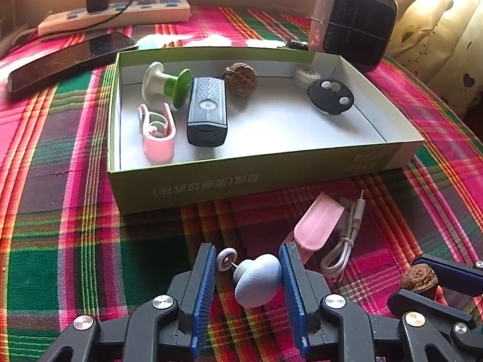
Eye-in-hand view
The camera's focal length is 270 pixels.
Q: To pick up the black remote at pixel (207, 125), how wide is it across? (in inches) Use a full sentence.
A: The real-world width of the black remote at pixel (207, 125) is close to 1.0 in.
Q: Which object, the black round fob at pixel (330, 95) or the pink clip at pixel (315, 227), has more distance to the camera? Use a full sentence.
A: In this photo, of the black round fob at pixel (330, 95) and the pink clip at pixel (315, 227), the more distant one is the black round fob.
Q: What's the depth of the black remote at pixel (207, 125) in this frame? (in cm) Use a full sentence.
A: The black remote at pixel (207, 125) is at a depth of 17.0 cm.
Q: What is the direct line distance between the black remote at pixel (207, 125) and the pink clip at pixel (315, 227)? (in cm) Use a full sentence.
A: The distance from the black remote at pixel (207, 125) to the pink clip at pixel (315, 227) is 9.3 cm.
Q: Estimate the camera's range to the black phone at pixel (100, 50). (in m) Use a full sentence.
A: The camera is separated from the black phone at pixel (100, 50) by 0.246 m.
